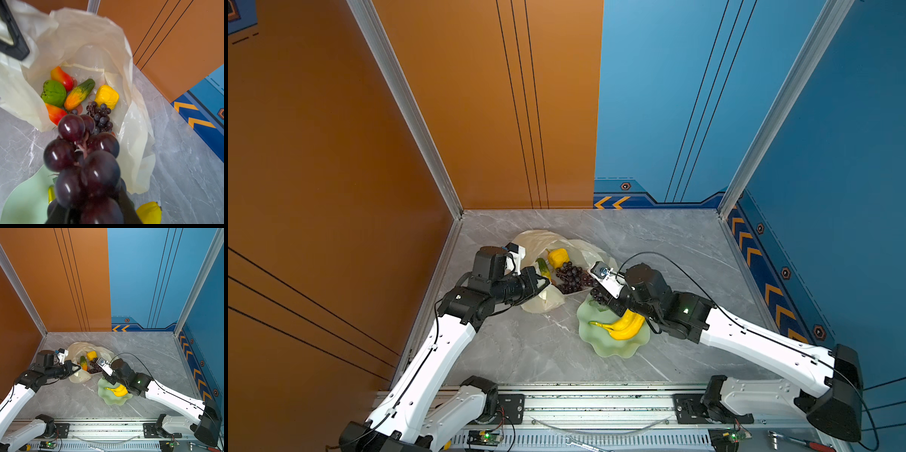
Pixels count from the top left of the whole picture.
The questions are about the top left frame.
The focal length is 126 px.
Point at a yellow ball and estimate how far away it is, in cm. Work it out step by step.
Pixel: (106, 96)
Endpoints: (96, 92), (117, 103)
Size in the image = sqrt((117 - 96)^2 + (103 - 92)^2) = 24 px
Real size ≈ 7.0 cm
Depth = focal length * real size / size in the image = 126 * 7.0 / 24 = 36.8 cm
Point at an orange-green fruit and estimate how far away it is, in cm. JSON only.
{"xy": [78, 94], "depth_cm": 36.8}
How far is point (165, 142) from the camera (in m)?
0.44
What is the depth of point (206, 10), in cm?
38.9
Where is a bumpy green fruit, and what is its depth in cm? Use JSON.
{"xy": [53, 93], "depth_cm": 32.8}
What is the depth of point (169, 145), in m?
0.44
